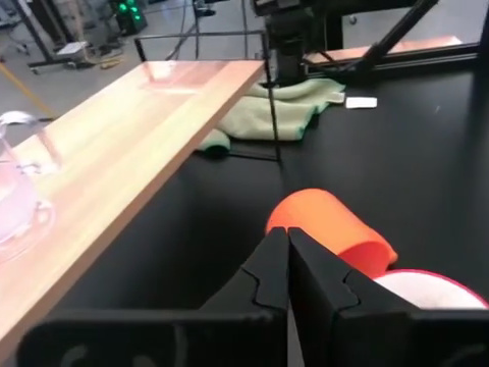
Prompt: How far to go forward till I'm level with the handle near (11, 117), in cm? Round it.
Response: 13 cm.

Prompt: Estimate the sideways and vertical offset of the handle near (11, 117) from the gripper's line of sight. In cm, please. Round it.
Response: 18 cm to the left / 2 cm up.

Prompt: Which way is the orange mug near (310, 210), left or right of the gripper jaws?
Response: Right.

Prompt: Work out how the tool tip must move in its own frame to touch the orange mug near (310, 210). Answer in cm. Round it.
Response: 4 cm to the right / 6 cm down / 17 cm forward.

